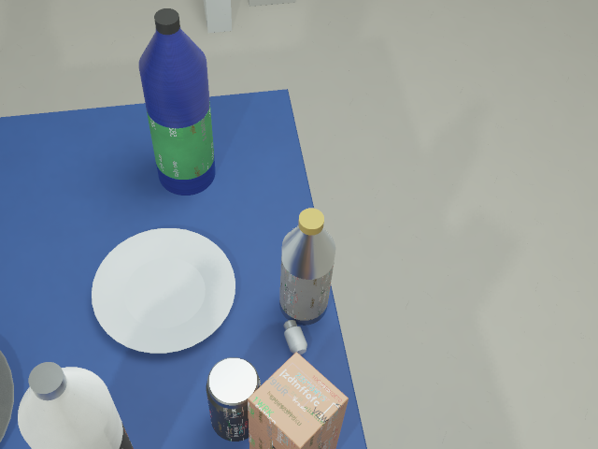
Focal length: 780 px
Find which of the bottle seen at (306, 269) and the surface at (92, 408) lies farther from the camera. the bottle seen at (306, 269)
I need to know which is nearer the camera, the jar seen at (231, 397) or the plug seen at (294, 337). the jar
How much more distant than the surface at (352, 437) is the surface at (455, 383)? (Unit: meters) about 0.791 meters
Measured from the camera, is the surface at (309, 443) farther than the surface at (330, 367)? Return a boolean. false
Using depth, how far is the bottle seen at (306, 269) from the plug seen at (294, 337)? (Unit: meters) about 0.129 meters
